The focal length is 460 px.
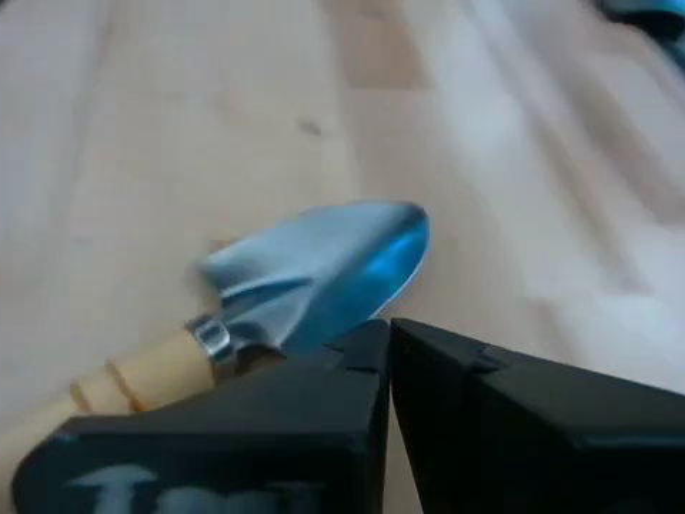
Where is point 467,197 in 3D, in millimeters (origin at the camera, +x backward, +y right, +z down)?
(-159, 43, -20)

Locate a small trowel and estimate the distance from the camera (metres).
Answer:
(317,287), 0.112 metres

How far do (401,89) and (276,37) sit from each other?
0.059 m

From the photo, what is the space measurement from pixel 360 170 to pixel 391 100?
0.044m

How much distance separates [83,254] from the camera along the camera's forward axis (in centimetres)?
12.3

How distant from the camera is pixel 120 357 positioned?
0.108 metres

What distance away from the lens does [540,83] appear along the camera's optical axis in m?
0.209

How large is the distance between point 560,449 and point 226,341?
0.080 metres

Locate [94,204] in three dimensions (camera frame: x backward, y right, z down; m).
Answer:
(-0.133, -0.071, -0.015)

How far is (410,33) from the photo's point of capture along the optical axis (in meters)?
0.217

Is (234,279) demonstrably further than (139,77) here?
No

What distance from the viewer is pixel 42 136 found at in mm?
145

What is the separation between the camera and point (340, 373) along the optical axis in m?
0.062

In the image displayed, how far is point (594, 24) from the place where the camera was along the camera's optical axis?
253 mm

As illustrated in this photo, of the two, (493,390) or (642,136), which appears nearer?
(493,390)

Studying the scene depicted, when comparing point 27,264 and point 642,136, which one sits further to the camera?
point 642,136

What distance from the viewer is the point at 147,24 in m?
0.188
